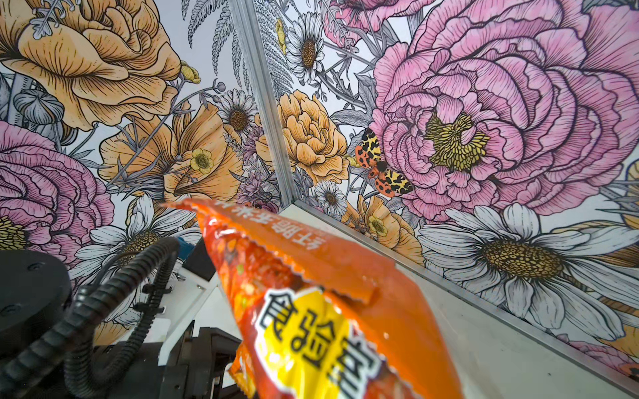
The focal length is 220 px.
* **camera range to the packet at (328, 328):** 0.056 metres
* **the spot at pixel (190, 309) camera range:** 0.186 metres
* **the spot at pixel (183, 364) z-depth:** 0.158 metres
* **farther-by the spot at pixel (346, 133) vs the spot at pixel (563, 273):** 0.164 metres
* **dist the spot at pixel (491, 27) to the packet at (328, 328):** 0.391 metres
* **depth offset the spot at pixel (387, 200) relative to the spot at pixel (491, 27):** 0.261 metres
* **the spot at pixel (229, 80) distance from lens:** 0.560 metres
